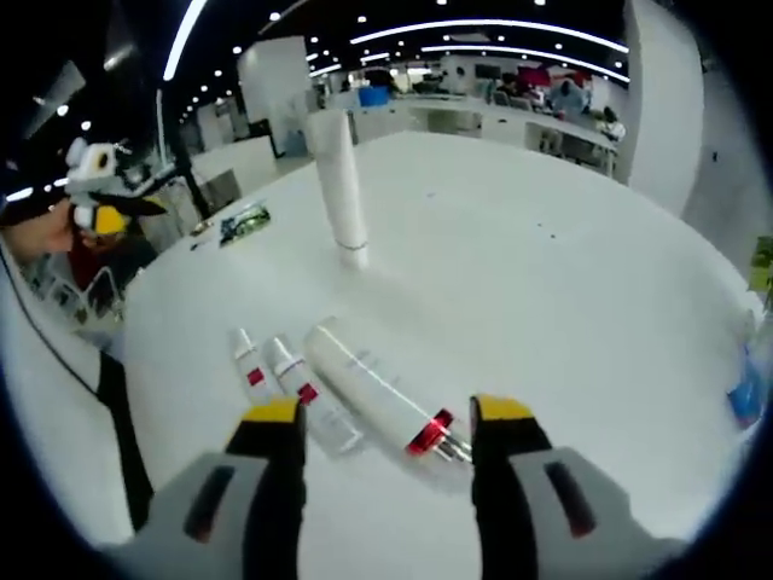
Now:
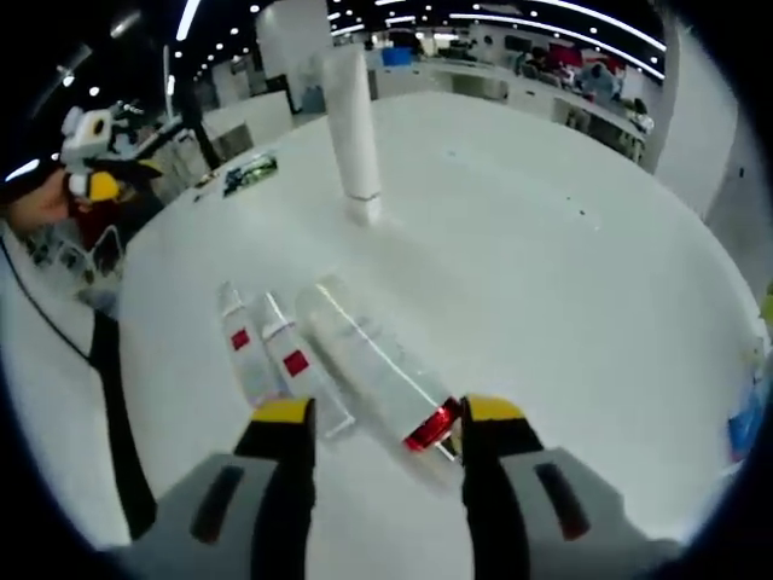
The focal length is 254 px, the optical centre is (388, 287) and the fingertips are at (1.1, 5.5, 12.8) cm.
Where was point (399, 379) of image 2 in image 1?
[397, 400]
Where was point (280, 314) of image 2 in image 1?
[289, 354]
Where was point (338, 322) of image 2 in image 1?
[341, 357]
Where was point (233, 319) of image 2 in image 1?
[246, 360]
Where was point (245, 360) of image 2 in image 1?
[261, 394]
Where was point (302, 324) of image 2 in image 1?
[310, 361]
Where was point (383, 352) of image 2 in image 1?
[382, 379]
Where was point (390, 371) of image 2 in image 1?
[389, 394]
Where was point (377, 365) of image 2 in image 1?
[377, 390]
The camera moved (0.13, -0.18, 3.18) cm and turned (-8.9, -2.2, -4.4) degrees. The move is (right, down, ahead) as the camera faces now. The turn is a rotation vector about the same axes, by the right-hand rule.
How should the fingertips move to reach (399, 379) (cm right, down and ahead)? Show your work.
Same point in image 1: (397, 400)
Lens distortion: too large to triangulate
Estimated depth ≈ 13.3 cm
Right of the camera ≈ 0.6 cm
Down from the camera ≈ 5.1 cm
From the fingertips = (right, down, depth) − fingertips = (0.6, 5.1, 13.3) − (1.1, 5.5, 12.8) = (-0.5, -0.4, 0.5) cm
Would closing now pinch that exact spot? maybe
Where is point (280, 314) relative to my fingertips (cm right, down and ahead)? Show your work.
Same point in image 1: (289, 354)
Lens distortion: too large to triangulate
Estimated depth ≈ 17.5 cm
Right of the camera ≈ -8.0 cm
Down from the camera ≈ 2.0 cm
From the fingertips = (right, down, depth) − fingertips = (-8.0, 2.0, 17.5) − (1.1, 5.5, 12.8) = (-9.1, -3.5, 4.7) cm
Would closing now pinch that exact spot? no
